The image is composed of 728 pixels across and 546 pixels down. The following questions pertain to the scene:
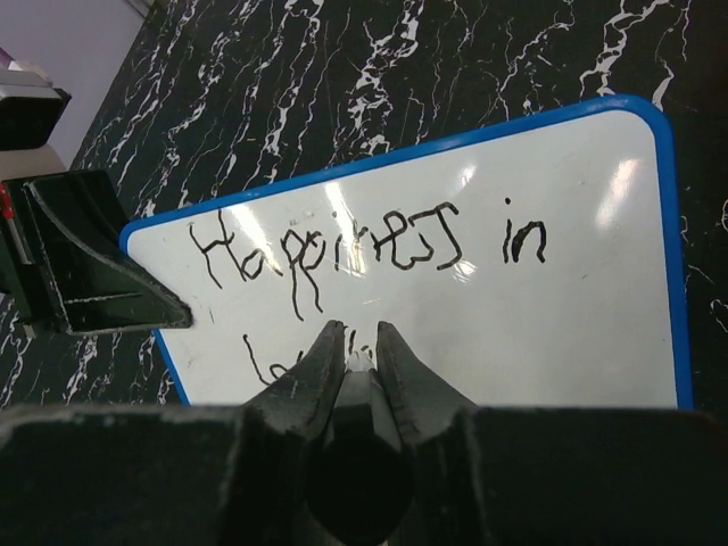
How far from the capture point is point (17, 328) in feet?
1.89

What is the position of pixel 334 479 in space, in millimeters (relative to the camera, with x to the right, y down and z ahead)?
(-5, 30, 66)

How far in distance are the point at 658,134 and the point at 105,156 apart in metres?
0.69

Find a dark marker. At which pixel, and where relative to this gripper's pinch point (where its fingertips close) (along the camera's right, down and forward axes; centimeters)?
(358,393), offset (0.0, 0.4, -5.8)

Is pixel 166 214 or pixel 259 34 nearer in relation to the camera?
pixel 166 214

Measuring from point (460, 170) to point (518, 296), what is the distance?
64mm

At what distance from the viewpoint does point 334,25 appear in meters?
0.51

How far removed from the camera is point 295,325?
10.12 inches

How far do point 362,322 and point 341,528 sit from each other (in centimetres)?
17.5

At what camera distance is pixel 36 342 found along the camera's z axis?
1.787 feet

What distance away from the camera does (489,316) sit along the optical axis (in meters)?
0.21

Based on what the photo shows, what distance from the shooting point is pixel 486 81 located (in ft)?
1.28

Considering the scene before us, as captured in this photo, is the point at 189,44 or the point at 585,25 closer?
the point at 585,25

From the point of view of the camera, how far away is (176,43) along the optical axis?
0.66 m

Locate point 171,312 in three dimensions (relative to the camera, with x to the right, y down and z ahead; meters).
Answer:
(-0.123, 0.021, 0.277)

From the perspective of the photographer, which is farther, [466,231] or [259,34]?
[259,34]

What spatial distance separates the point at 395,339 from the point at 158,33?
2.559 feet

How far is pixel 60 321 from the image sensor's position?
0.28m
